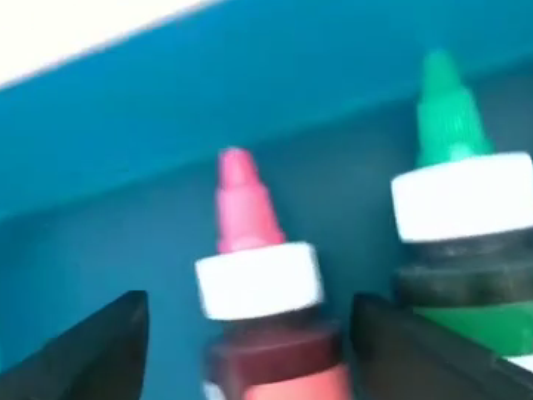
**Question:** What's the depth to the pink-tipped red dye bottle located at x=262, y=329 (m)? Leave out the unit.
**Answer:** 0.10

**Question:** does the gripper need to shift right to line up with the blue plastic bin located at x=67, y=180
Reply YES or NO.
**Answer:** NO

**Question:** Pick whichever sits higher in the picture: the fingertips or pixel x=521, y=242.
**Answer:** pixel x=521, y=242

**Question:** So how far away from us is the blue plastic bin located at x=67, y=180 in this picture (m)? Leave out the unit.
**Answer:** 0.13

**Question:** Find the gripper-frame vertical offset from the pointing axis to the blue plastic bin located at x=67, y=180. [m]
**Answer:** up by 0.02

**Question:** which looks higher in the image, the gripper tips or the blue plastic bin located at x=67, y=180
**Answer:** the blue plastic bin located at x=67, y=180

